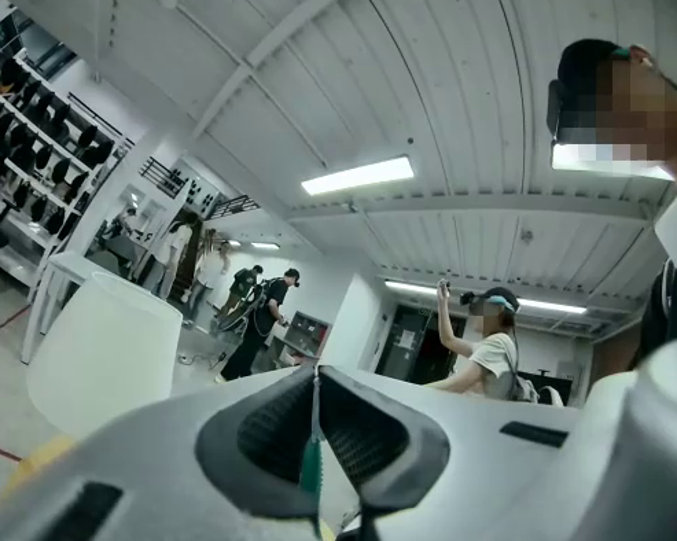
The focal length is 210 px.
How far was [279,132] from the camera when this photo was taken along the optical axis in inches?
83.19

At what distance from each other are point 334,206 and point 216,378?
292.5 cm

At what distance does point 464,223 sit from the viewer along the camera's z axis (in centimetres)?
242.3

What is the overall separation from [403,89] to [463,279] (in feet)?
10.898

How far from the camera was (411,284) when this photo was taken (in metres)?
3.799

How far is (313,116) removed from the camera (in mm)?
1784

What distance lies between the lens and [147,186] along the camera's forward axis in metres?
5.303

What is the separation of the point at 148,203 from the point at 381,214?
8280mm

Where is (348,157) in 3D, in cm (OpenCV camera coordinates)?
(12.8, -127.9, 217.8)

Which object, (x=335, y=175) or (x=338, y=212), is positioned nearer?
(x=335, y=175)

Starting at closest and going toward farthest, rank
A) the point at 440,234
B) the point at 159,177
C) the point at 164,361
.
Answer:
the point at 164,361 → the point at 440,234 → the point at 159,177

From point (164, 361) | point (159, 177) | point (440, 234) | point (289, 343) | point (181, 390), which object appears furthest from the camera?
point (159, 177)

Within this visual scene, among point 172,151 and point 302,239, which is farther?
point 172,151

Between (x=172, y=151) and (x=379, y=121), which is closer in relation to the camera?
(x=379, y=121)

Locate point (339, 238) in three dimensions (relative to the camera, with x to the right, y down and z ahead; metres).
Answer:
(0.032, -0.649, 4.144)

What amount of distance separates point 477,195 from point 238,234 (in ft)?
17.885

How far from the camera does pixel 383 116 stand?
61.84 inches

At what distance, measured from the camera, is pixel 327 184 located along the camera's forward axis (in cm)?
205.0

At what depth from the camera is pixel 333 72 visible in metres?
1.307

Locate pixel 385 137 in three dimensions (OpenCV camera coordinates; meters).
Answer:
(0.470, -1.261, 1.782)

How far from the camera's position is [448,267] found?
140.01 inches

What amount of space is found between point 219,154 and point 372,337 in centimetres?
492.3

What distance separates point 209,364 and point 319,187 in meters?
2.802
